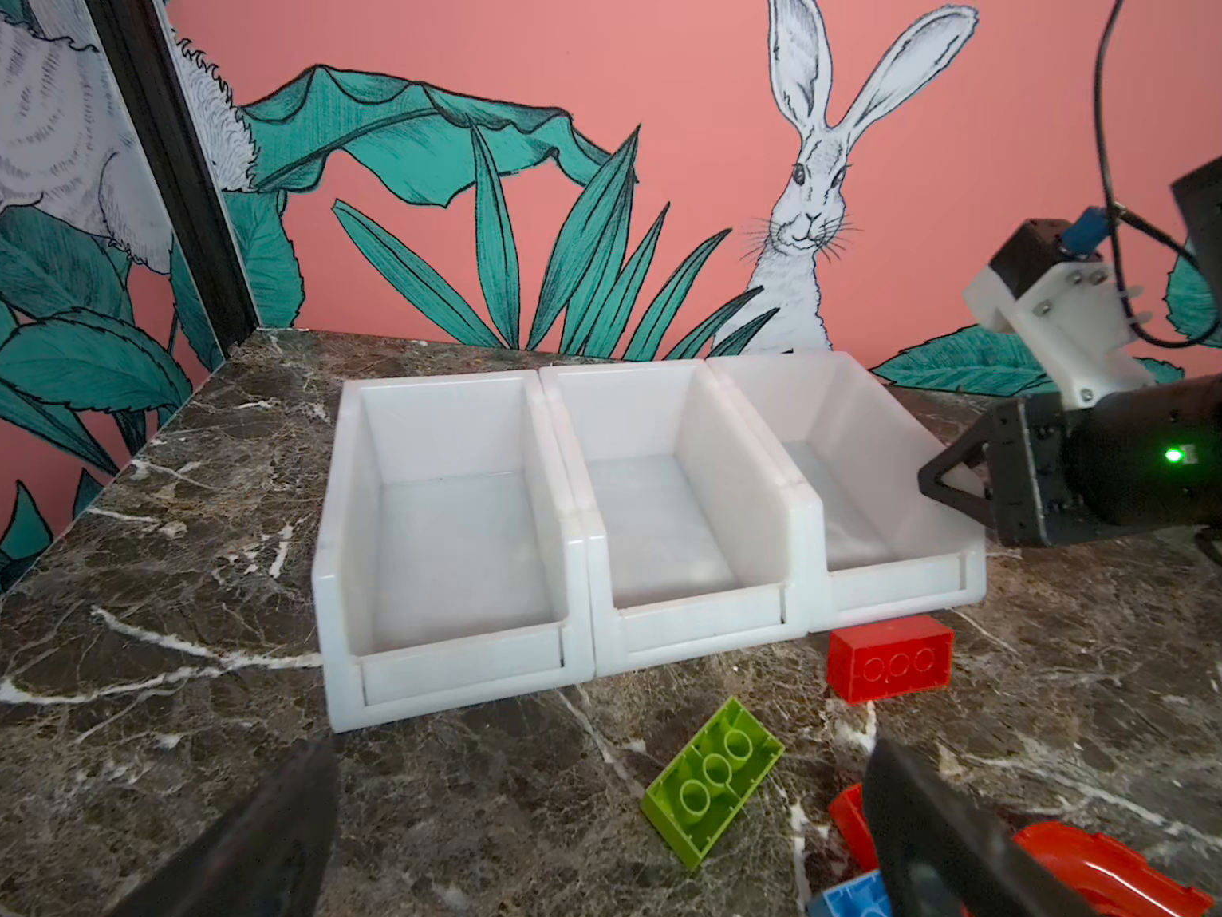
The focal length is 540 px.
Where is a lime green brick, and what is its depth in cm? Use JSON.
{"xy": [692, 800], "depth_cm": 23.8}
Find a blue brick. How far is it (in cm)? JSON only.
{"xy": [852, 912], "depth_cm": 21.3}
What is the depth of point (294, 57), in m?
0.419
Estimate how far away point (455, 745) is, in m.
0.262
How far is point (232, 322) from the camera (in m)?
0.526
